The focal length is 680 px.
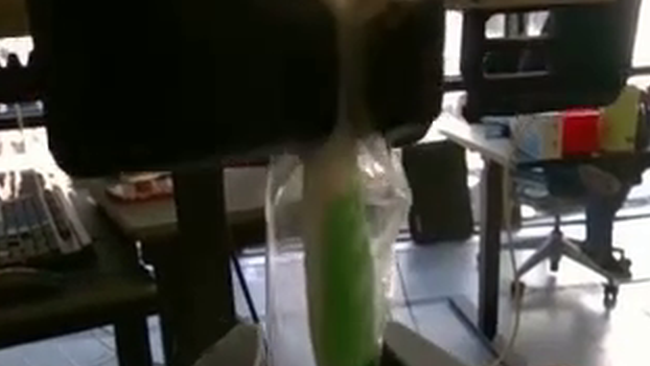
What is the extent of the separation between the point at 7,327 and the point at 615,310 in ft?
8.569

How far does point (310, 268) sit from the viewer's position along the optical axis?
9.4 cm

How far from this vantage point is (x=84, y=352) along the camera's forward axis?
259.1 centimetres

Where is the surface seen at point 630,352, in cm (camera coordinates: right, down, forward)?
(110.6, 62.3, 253.2)

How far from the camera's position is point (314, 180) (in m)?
0.089

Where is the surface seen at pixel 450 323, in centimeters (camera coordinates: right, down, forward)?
(49.7, 56.7, 274.5)

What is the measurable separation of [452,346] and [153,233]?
187.7 cm

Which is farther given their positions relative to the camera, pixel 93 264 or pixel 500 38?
pixel 93 264

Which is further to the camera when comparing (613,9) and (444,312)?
(444,312)

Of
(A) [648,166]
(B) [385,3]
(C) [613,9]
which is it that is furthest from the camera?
(A) [648,166]

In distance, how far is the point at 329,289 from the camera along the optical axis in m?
0.094

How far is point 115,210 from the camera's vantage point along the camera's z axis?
1.039 metres

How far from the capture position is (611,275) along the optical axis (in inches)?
119.21

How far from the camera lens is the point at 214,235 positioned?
543 millimetres

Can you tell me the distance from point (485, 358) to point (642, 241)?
58.63 inches

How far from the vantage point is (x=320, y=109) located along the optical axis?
82 mm

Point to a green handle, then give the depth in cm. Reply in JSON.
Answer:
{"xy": [343, 314], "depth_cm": 9.5}

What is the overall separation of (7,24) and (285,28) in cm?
7.4
